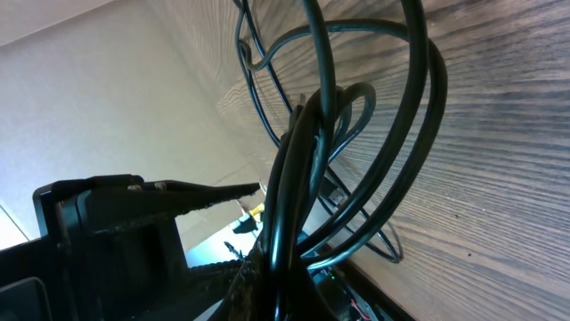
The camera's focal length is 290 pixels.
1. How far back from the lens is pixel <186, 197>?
14.2 cm
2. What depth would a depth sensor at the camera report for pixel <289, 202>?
8.2 cm
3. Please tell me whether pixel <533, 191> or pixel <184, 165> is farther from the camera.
pixel <184, 165>
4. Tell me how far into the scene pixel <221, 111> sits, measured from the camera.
86.4 cm
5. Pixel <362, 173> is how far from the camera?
24.0 cm
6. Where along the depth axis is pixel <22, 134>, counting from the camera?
80.4 cm
